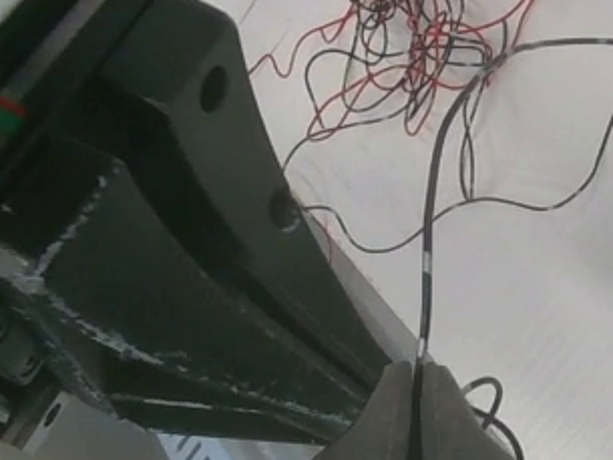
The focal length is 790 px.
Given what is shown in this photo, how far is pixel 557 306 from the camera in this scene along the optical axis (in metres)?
0.326

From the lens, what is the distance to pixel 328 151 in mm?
438

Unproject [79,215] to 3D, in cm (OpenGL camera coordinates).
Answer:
(-3.0, 0.2, -11.2)

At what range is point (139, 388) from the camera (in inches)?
6.82

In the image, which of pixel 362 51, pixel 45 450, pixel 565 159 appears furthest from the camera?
pixel 45 450

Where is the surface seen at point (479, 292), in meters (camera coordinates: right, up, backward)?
(0.079, -0.028, -0.353)

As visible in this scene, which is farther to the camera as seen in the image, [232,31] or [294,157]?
[294,157]

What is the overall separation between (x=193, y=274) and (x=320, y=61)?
1.117 ft

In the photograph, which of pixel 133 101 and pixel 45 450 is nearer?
pixel 133 101

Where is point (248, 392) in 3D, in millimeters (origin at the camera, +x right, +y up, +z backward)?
(-11, -31, -151)

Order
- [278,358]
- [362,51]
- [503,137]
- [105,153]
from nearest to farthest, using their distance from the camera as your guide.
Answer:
[105,153], [278,358], [503,137], [362,51]

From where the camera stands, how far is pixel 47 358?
0.150 metres

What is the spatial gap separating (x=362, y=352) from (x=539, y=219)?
0.652 ft

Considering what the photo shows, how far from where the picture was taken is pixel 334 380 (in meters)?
0.162

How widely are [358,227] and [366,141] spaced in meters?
0.047

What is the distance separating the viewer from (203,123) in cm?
12.8

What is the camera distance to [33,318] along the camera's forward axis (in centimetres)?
12.6

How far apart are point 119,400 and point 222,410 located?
22 millimetres

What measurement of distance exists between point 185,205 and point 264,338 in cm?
3.1

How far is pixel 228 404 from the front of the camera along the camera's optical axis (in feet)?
0.572

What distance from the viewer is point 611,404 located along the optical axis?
0.983ft

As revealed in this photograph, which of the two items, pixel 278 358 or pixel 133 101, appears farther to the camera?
pixel 278 358

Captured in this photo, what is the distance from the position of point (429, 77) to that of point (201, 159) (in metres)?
0.289
